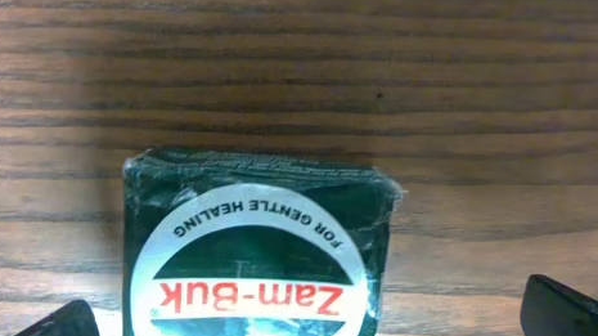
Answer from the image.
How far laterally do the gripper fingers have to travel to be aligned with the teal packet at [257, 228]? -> Around 0.3 inches to the left.
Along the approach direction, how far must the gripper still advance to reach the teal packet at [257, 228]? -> 0.4 inches.
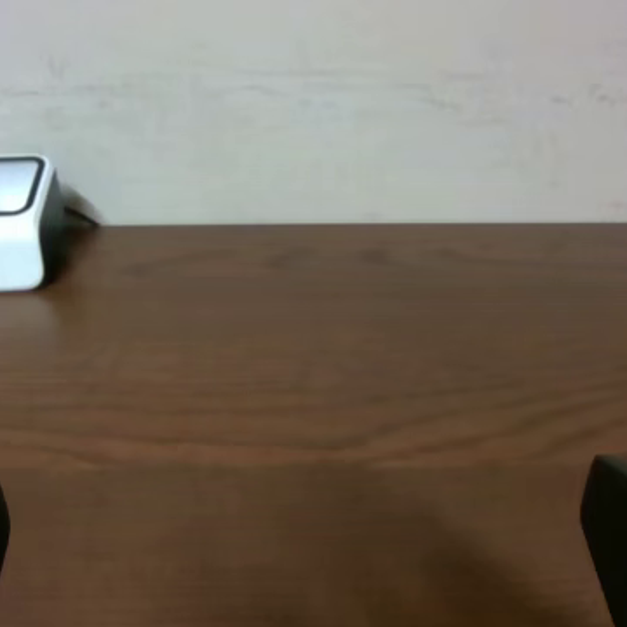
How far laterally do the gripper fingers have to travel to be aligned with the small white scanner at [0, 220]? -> Around 9.3 inches to the left.
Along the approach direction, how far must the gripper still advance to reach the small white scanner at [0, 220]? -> 14.9 inches.
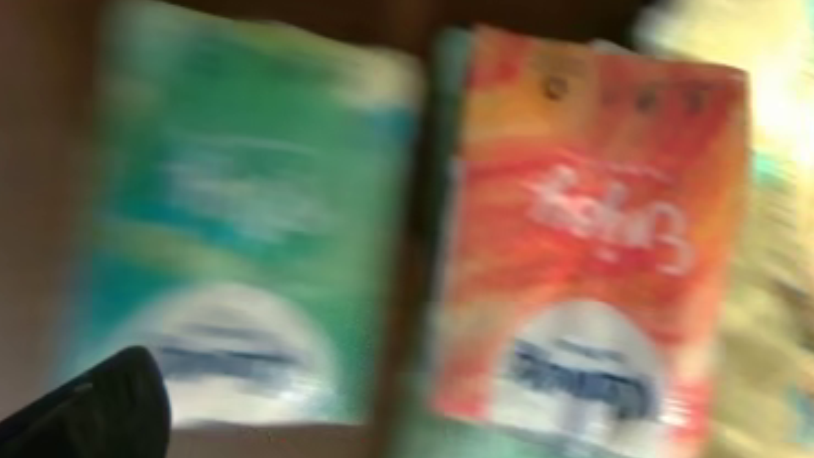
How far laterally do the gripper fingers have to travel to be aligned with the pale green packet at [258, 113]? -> Around 1.8 inches to the left.
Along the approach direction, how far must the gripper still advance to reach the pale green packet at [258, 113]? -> 1.8 inches.
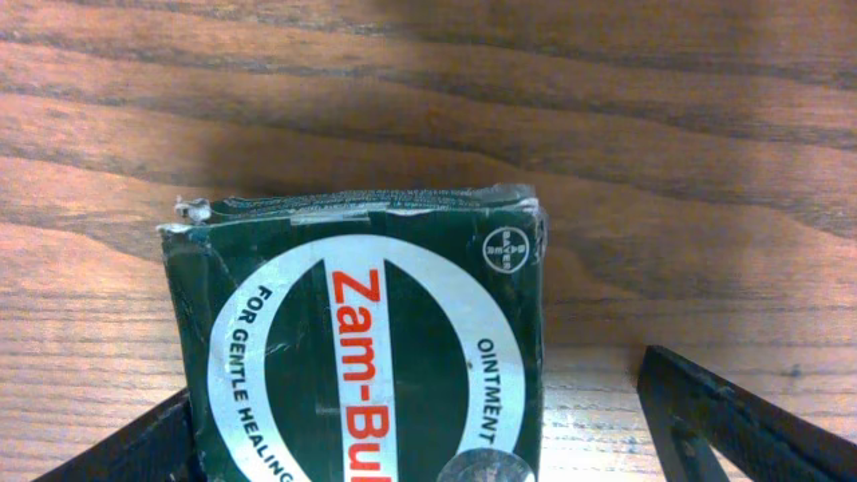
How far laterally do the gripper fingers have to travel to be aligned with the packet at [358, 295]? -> Around 0.4 inches to the left.
